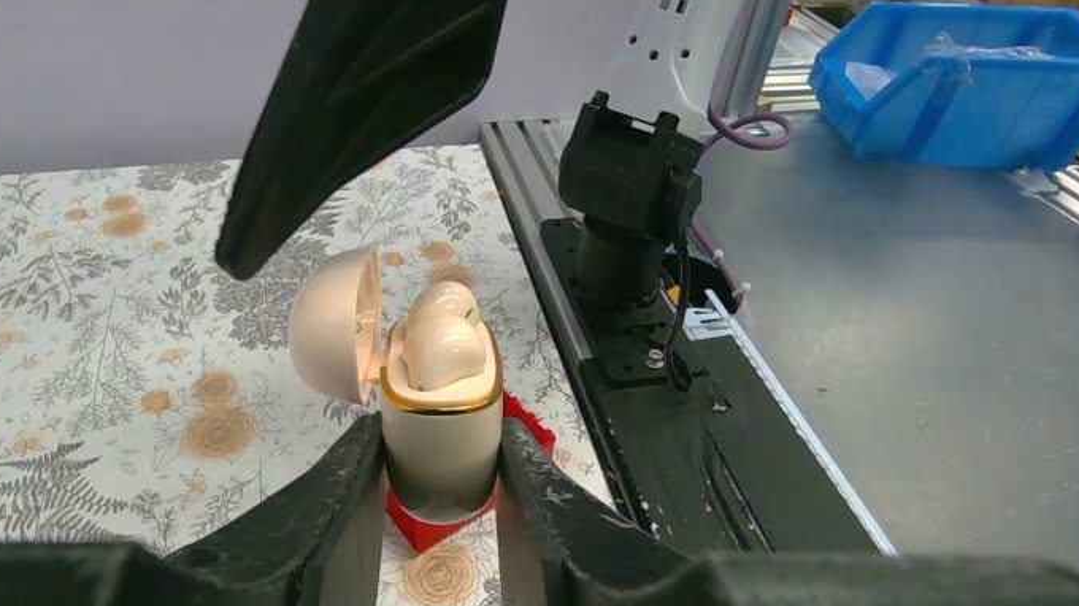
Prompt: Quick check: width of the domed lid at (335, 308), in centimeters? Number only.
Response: 1.7

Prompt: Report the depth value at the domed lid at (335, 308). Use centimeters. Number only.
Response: 11.9

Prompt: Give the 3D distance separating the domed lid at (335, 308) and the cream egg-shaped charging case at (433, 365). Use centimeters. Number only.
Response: 2.0

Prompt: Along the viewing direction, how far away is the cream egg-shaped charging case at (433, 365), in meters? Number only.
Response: 0.118

